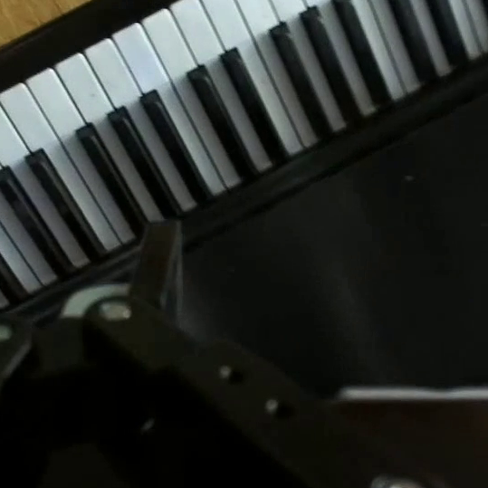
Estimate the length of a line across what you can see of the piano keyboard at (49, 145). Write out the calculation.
Actual size: about 14.7 cm
Edge pixels: (17, 84), (106, 254)
Apparent size = sqrt((106 - 17)^2 + (254 - 84)^2) = 192 px
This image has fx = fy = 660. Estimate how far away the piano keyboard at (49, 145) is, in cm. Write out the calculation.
Depth = focal length * actual size / apparent size = 660 * 14.7 / 192 = 50.5 cm
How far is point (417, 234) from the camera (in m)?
0.438
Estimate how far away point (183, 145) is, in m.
0.510
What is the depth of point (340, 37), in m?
0.512
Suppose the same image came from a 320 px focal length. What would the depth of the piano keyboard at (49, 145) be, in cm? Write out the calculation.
Depth = focal length * actual size / apparent size = 320 * 14.7 / 192 = 24.5 cm
